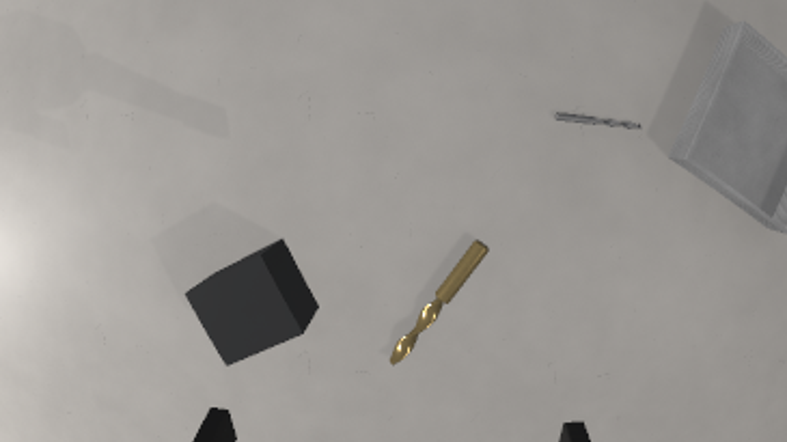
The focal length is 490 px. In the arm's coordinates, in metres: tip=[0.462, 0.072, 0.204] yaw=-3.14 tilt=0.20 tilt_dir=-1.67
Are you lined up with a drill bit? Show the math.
Drill bit: at (440, 298)
Where the gripper would land: (408, 279)
Error right in the image ~ 0.020 m
Error up in the image ~ -0.009 m
Image right, in the arm's axes = (cos(yaw), sin(yaw)) = (cos(-3.14), sin(-3.14)) = (-1.000, -0.002)
Image up, in the arm's axes = (-sin(yaw), cos(yaw)) = (0.002, -1.000)
Move = error right * image right + error up * image up = 0.020 * (-1.000, -0.002) + (-0.009) * (0.002, -1.000) = (-0.020, 0.009) m
Target = tip + move = (0.462, 0.072) + (-0.020, 0.009) = (0.442, 0.081) m
Distance to move = sqrt((-0.020)**2 + 0.009**2) = 0.022 m
Lined up (within 0.02 m)? 0.022 >= 0.02, so no
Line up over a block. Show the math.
Block: at (253, 302)
Where the gripper would land: (408, 279)
Error right in the image ~ -0.084 m
Error up in the image ~ -0.004 m
Image right, in the arm's axes = (cos(yaw), sin(yaw)) = (cos(-3.14), sin(-3.14)) = (-1.000, -0.002)
Image up, in the arm's axes = (-sin(yaw), cos(yaw)) = (0.002, -1.000)
Move = error right * image right + error up * image up = -0.084 * (-1.000, -0.002) + (-0.004) * (0.002, -1.000) = (0.084, 0.004) m
Target = tip + move = (0.462, 0.072) + (0.084, 0.004) = (0.546, 0.076) m
Distance to move = sqrt(0.084**2 + 0.004**2) = 0.084 m
Lined up before the move (within 0.02 m)? 0.084 >= 0.02, so no
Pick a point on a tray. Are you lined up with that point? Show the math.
Tray: at (755, 128)
Where the gripper would land: (408, 279)
Error right in the image ~ 0.235 m
Error up in the image ~ 0.107 m
Image right, in the arm's axes = (cos(yaw), sin(yaw)) = (cos(-3.14), sin(-3.14)) = (-1.000, -0.002)
Image up, in the arm's axes = (-sin(yaw), cos(yaw)) = (0.002, -1.000)
Move = error right * image right + error up * image up = 0.235 * (-1.000, -0.002) + 0.107 * (0.002, -1.000) = (-0.235, -0.107) m
Target = tip + move = (0.462, 0.072) + (-0.235, -0.107) = (0.227, -0.035) m
Distance to move = sqrt((-0.235)**2 + (-0.107)**2) = 0.258 m
Lined up (within 0.02 m)? 0.258 >= 0.02, so no
